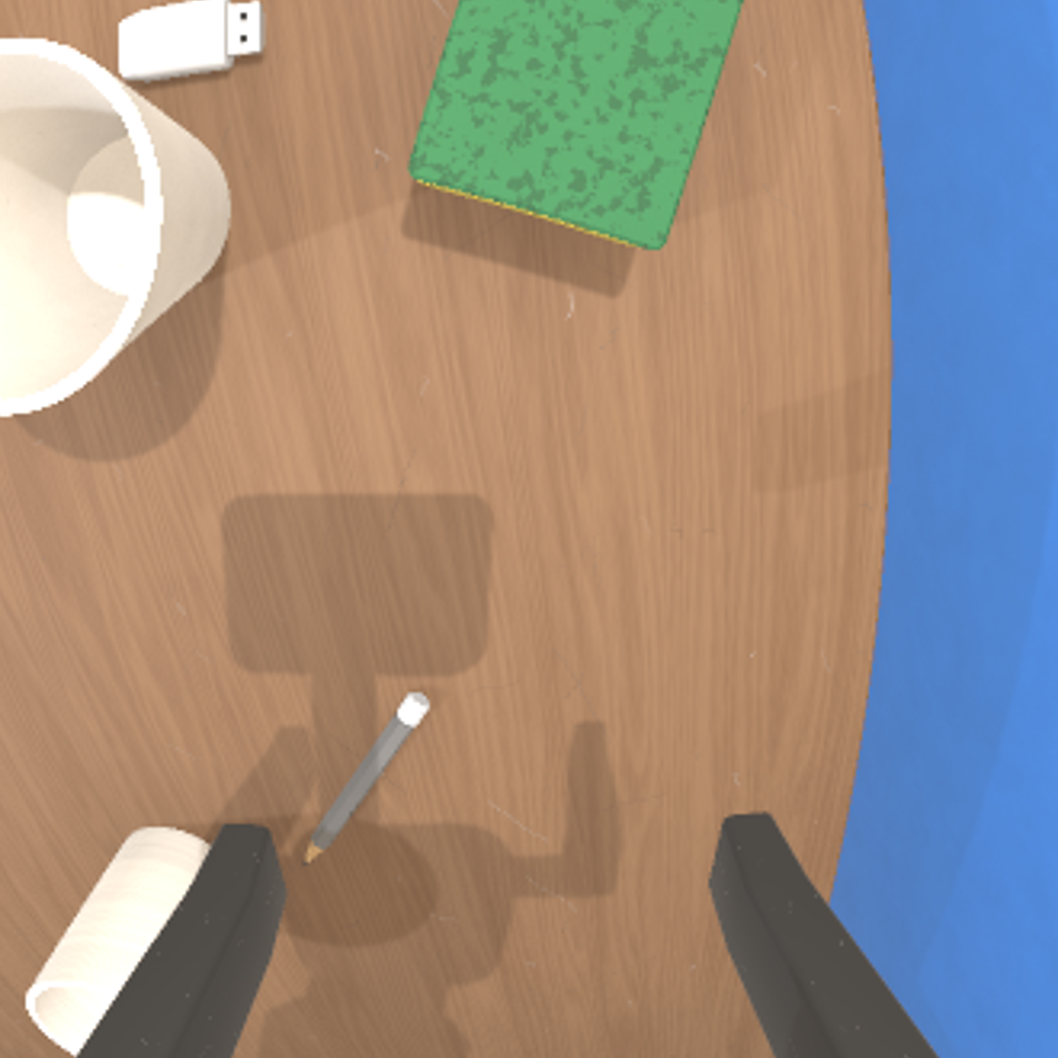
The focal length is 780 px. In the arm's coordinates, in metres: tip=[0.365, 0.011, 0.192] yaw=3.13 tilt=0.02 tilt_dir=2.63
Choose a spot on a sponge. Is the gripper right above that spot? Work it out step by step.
Sponge: pixel (578, 97)
Spot straight below the gripper: (484, 565)
Error right in the image ≈ 0.023 m
Error up in the image ≈ 0.127 m
Image right, in the arm's axes = (cos(yaw), sin(yaw)) = (cos(3.13), sin(3.13)) = (-1.000, 0.012)
Image up, in the arm's axes = (-sin(yaw), cos(yaw)) = (-0.012, -1.000)
Move = error right × image right + error up × image up = 0.023 × (-1.000, 0.012) + 0.127 × (-0.012, -1.000) = (-0.025, -0.127) m
Target = tip + move = (0.365, 0.011) + (-0.025, -0.127) = (0.340, -0.116) m
Distance to move = √((-0.025)² + (-0.127)²) = 0.129 m
Lined up (within 0.02 m)? 0.129 ≥ 0.02, so no
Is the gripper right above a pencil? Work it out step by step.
Pencil: pixel (367, 774)
Spot straight below the gripper: (484, 565)
Error right in the image ≈ -0.042 m
Error up in the image ≈ -0.074 m
Image right, in the arm's axes = (cos(yaw), sin(yaw)) = (cos(3.13), sin(3.13)) = (-1.000, 0.012)
Image up, in the arm's axes = (-sin(yaw), cos(yaw)) = (-0.012, -1.000)
Move = error right × image right + error up × image up = -0.042 × (-1.000, 0.012) + (-0.074) × (-0.012, -1.000) = (0.043, 0.073) m
Target = tip + move = (0.365, 0.011) + (0.043, 0.073) = (0.408, 0.084) m
Distance to move = √(0.043² + 0.073²) = 0.085 m
Lined up (within 0.02 m)? 0.085 ≥ 0.02, so no
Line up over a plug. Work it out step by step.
Plug: pixel (187, 36)
Spot straight below the gripper: (484, 565)
Error right in the image ≈ -0.072 m
Error up in the image ≈ 0.156 m
Image right, in the arm's axes = (cos(yaw), sin(yaw)) = (cos(3.13), sin(3.13)) = (-1.000, 0.012)
Image up, in the arm's axes = (-sin(yaw), cos(yaw)) = (-0.012, -1.000)
Move = error right × image right + error up × image up = -0.072 × (-1.000, 0.012) + 0.156 × (-0.012, -1.000) = (0.070, -0.157) m
Target = tip + move = (0.365, 0.011) + (0.070, -0.157) = (0.435, -0.146) m
Distance to move = √(0.070² + (-0.157)²) = 0.172 m
Lined up before the move (within 0.02 m)? 0.172 ≥ 0.02, so no
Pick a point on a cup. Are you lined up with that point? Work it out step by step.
Cup: pixel (30, 222)
Spot straight below the gripper: (484, 565)
Error right in the image ≈ -0.116 m
Error up in the image ≈ 0.113 m
Image right, in the arm's axes = (cos(yaw), sin(yaw)) = (cos(3.13), sin(3.13)) = (-1.000, 0.012)
Image up, in the arm's axes = (-sin(yaw), cos(yaw)) = (-0.012, -1.000)
Move = error right × image right + error up × image up = -0.116 × (-1.000, 0.012) + 0.113 × (-0.012, -1.000) = (0.115, -0.114) m
Target = tip + move = (0.365, 0.011) + (0.115, -0.114) = (0.480, -0.103) m
Distance to move = √(0.115² + (-0.114)²) = 0.162 m
Lined up (within 0.02 m)? 0.162 ≥ 0.02, so no
